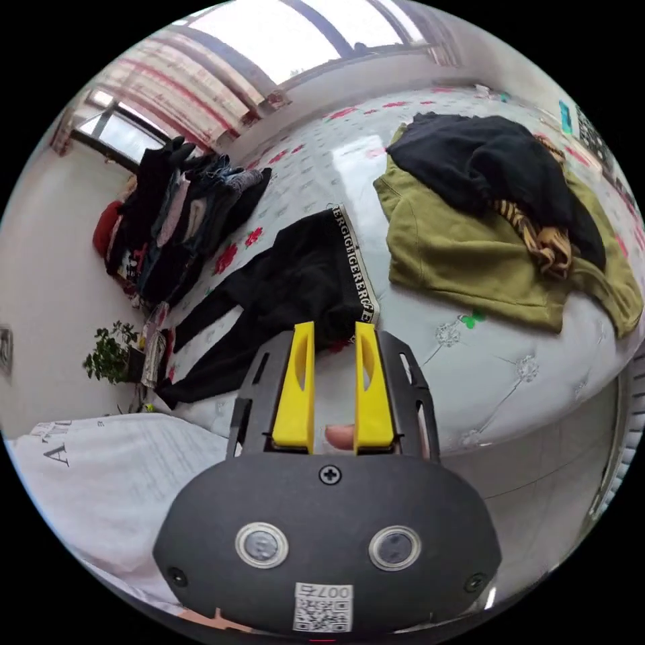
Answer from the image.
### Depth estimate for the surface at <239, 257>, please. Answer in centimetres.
52.2 centimetres from the camera.

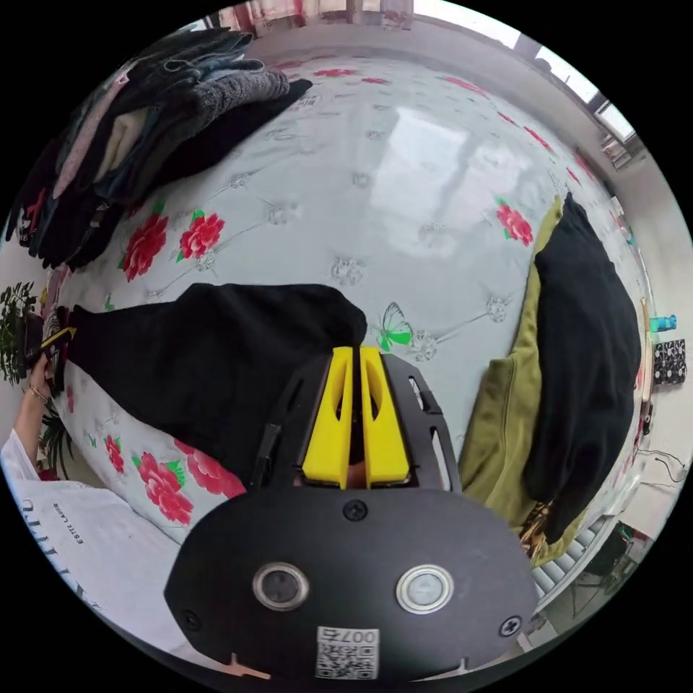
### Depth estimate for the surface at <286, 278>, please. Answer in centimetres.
19.6 centimetres from the camera.

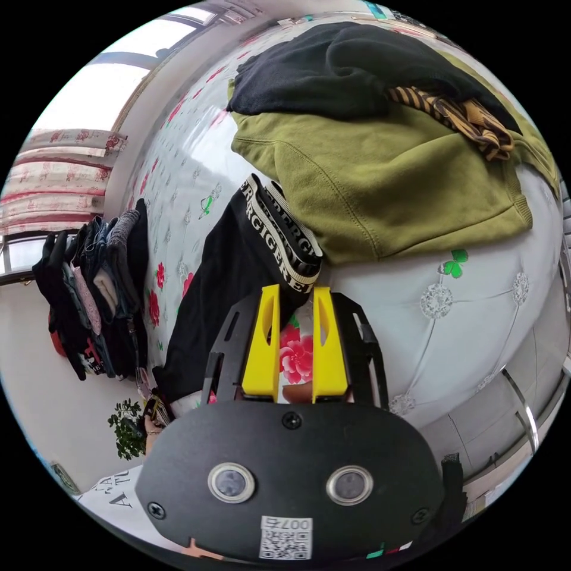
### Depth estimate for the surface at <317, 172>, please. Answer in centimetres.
12.3 centimetres from the camera.

